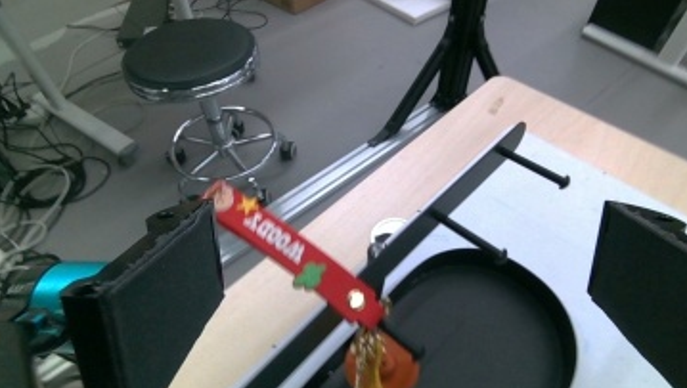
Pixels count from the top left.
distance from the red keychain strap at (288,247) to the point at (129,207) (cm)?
approximately 125.9 cm
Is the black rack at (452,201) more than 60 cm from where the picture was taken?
no
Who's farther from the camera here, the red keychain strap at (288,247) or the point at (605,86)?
the point at (605,86)
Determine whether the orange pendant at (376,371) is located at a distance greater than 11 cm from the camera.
yes
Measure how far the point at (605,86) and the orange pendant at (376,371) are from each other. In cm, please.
approximately 197.3 cm
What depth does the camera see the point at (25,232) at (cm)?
approximately 120.9 cm
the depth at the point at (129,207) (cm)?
approximately 128.0 cm
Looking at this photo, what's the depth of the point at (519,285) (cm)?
approximately 38.6 cm
